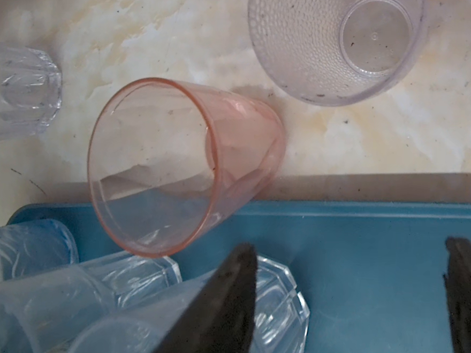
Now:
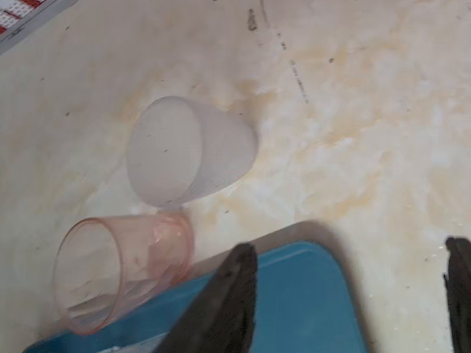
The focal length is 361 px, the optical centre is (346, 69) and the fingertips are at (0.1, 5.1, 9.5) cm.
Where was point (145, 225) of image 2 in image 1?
[236, 111]
